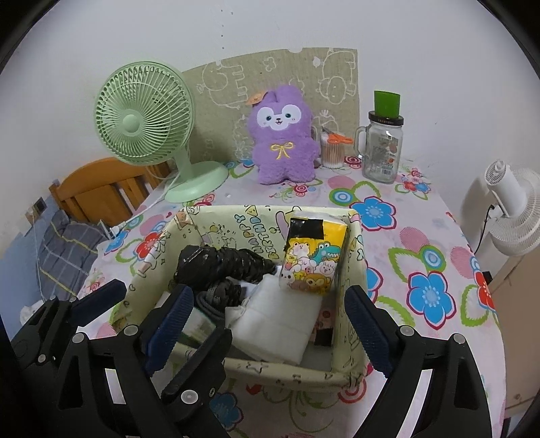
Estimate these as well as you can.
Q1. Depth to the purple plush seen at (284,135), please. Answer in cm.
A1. 37.5 cm

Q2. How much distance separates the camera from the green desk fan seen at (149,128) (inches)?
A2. 11.2 in

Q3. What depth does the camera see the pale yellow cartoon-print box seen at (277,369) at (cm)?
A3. 10.0 cm

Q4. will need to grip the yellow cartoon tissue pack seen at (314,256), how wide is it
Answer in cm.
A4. 5.2 cm

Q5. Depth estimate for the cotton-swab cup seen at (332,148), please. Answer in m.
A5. 0.414 m

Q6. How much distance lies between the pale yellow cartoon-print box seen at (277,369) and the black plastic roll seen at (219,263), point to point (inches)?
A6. 4.5 in

